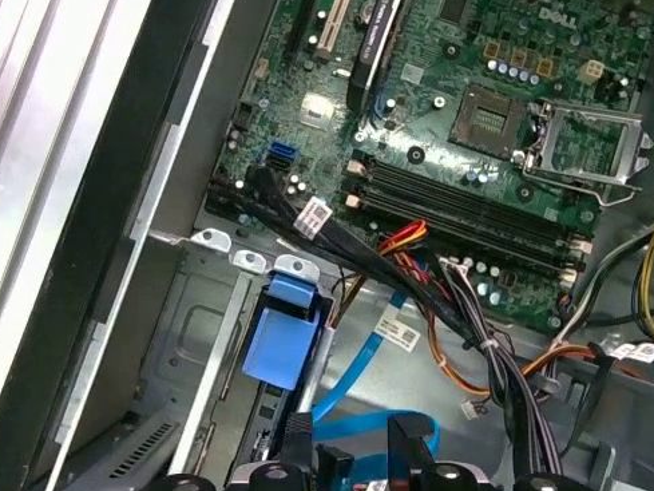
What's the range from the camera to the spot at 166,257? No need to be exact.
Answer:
32 centimeters
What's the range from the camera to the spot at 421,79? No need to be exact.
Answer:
35 centimeters
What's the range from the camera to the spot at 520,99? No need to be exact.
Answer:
35 centimeters
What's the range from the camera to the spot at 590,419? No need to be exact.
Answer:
28 centimeters
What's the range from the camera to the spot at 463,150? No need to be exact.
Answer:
35 centimeters
